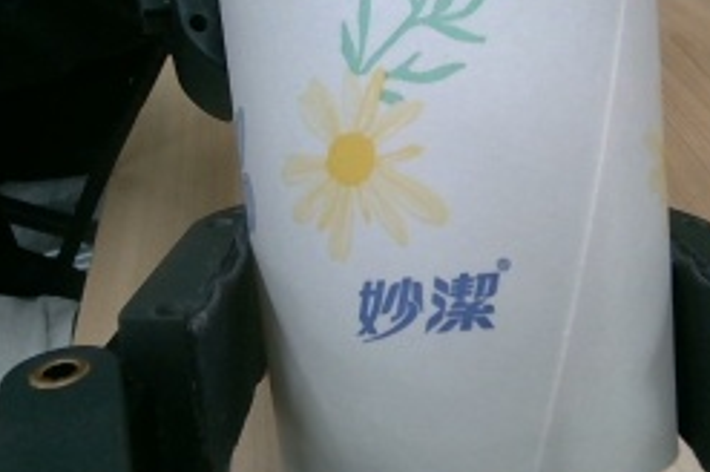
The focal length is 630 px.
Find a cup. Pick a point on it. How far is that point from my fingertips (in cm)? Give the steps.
Where the fingertips would meet: at (444, 263), depth ≈ 11.2 cm
Cup: at (449, 185), depth ≈ 6.7 cm
Ahead = object depth - fingertip depth = 6.7 - 11.2 = -4.5 cm
Right of the fingertips ≈ -0.3 cm
Down from the fingertips ≈ -1.2 cm
Distance = sqrt(ahead^2 + right^2 + down^2) = sqrt((-4.5)^2 + (-0.3)^2 + (-1.2)^2) = 4.7 cm
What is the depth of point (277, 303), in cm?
7.9
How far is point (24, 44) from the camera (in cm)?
26.7
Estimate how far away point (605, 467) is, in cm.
7.2
